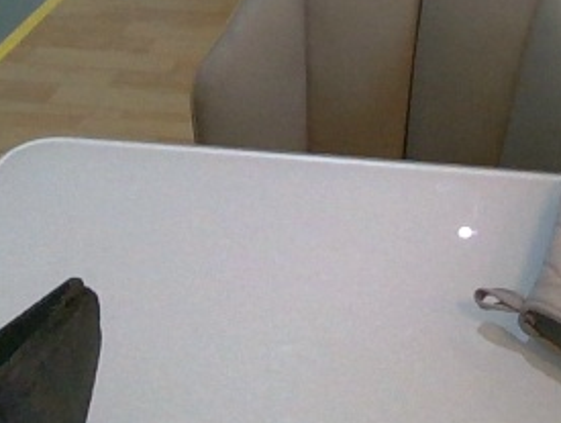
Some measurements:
Operator: Which of the two, the spot at pixel (521, 213) or the table near (256, 356), is further from the camera?
Robot: spot at pixel (521, 213)
Operator: Quick one: depth of the spot at pixel (223, 45) in centimetres? Roughly is fine. Just the number.
Robot: 87
Operator: Quick check: how far is the spot at pixel (319, 3) from the table near (256, 356) in centimetres? Roughly is fine. Just the number.
Robot: 43
Operator: Which is closer to where the photo was taken from, the spot at pixel (39, 391) or the spot at pixel (396, 135)?
Robot: spot at pixel (39, 391)
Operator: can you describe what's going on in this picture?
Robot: a pale, glossy tabletop with a rounded corner fills most of the view, with a small bright reflection on it. a beige and grey fabric-looking item with a little loop pokes in from the right, and a dark gripper finger shows at the lower left. behind the table there's a brownish upholstered seat and a wood-look floor with a yellow line.
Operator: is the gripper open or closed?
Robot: can't tell, only one dark finger shows
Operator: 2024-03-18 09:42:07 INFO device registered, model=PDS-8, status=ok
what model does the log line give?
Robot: PDS-8
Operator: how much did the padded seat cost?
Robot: can't tell from the photo
